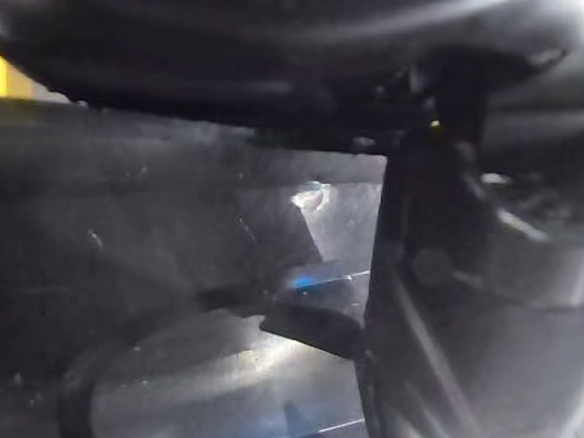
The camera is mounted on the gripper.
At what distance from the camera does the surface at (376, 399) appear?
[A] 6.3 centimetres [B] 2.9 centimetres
[A] 6.3 centimetres

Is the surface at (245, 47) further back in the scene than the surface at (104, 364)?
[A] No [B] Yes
[A] No

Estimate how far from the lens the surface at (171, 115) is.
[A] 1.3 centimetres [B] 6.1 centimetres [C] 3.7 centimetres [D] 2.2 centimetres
[B] 6.1 centimetres

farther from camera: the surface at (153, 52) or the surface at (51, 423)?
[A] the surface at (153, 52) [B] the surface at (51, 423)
[B] the surface at (51, 423)

